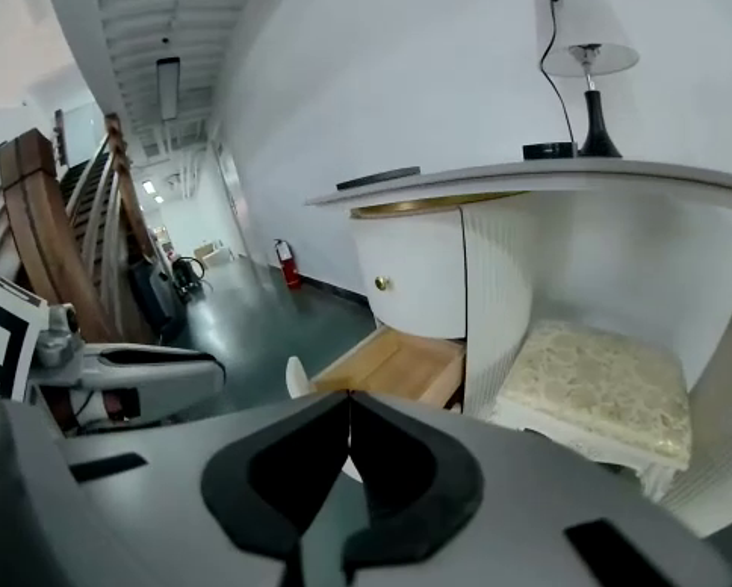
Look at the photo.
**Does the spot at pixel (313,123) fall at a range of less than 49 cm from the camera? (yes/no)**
No

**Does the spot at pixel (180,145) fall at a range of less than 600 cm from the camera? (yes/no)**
Yes

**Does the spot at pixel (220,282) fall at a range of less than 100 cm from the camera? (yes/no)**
No

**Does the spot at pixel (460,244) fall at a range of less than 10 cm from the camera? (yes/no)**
No

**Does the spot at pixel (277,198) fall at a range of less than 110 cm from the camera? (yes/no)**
No

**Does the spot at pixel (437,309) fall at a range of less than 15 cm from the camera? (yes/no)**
No

